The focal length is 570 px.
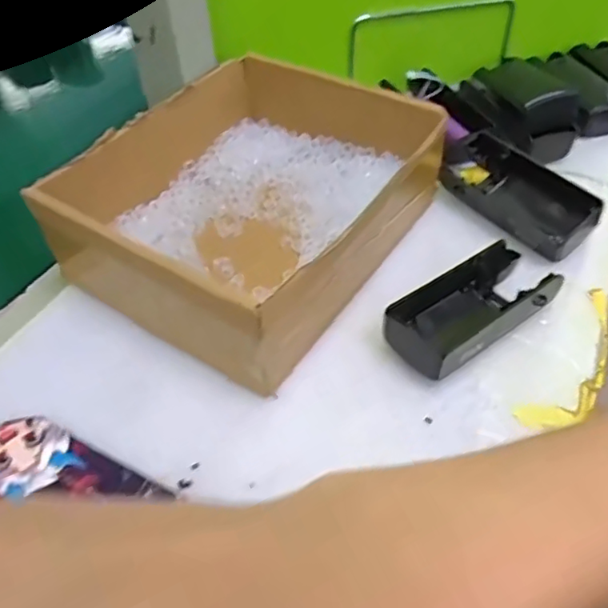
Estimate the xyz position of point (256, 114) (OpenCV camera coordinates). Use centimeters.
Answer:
(-3.7, -14.9, 44.7)

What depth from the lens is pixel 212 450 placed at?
11.32 inches

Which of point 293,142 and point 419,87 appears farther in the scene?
point 419,87

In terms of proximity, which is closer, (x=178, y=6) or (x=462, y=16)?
(x=178, y=6)

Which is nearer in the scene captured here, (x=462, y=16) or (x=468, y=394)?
(x=468, y=394)

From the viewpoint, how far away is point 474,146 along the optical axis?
0.417m

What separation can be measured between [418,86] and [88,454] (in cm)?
38.9

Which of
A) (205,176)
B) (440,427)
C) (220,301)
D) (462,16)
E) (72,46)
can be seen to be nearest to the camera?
(220,301)

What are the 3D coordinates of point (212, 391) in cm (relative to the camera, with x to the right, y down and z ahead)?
(-5.0, 4.8, 31.3)

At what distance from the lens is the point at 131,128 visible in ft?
1.200

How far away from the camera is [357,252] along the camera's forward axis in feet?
1.072

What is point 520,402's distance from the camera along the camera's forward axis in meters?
0.301

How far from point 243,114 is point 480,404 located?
0.940ft

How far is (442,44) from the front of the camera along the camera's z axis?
0.483 metres

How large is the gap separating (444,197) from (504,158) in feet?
0.157

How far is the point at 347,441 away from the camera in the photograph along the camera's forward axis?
0.290 metres

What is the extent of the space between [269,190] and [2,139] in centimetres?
44.9

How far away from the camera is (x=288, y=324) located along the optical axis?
0.284 m

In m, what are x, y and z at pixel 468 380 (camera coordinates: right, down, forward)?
(0.089, 0.042, 0.309)

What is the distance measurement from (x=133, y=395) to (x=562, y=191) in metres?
0.298

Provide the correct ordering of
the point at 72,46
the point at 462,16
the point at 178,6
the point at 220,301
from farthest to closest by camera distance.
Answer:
the point at 72,46, the point at 462,16, the point at 178,6, the point at 220,301

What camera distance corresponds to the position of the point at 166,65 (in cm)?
38.6

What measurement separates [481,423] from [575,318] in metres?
0.099
